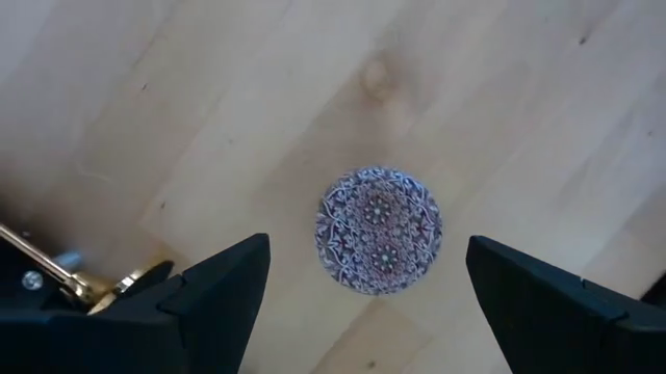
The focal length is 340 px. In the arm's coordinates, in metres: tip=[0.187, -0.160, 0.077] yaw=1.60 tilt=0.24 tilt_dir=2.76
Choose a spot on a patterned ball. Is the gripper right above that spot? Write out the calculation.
Patterned ball: pixel (379, 229)
Going straight down, the gripper lands at: (347, 217)
Offset right in the picture ≈ 0.016 m
Offset up in the picture ≈ -0.005 m
Picture right, in the arm's axes = (cos(yaw), sin(yaw)) = (cos(1.60), sin(1.60)) = (-0.029, 1.000)
Picture up, in the arm's axes = (-sin(yaw), cos(yaw)) = (-1.000, -0.029)
Move = offset right * picture right + offset up * picture up = 0.016 * (-0.029, 1.000) + (-0.005) * (-1.000, -0.029) = (0.005, 0.016) m
Goal = tip + move = (0.187, -0.160) + (0.005, 0.016) = (0.192, -0.144) m
Distance to move = sqrt(0.005^2 + 0.016^2) = 0.017 m
Lined up (within 0.02 m)? 0.017 < 0.02, so yes
